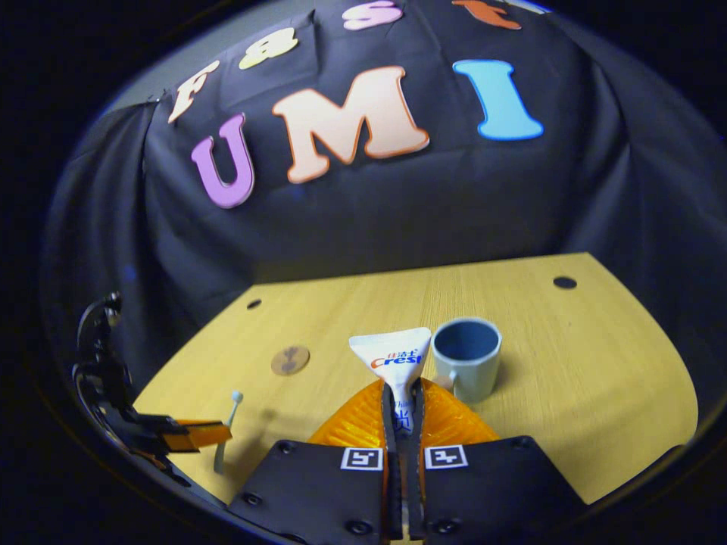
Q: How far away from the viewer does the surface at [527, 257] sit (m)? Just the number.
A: 0.564
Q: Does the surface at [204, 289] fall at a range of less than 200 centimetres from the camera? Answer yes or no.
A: Yes.
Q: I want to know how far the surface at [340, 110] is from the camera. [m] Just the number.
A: 0.497
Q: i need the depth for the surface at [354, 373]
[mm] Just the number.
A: 347
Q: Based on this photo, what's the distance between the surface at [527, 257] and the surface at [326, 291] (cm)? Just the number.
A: 57.4
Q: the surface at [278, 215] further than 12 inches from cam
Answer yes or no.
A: Yes.
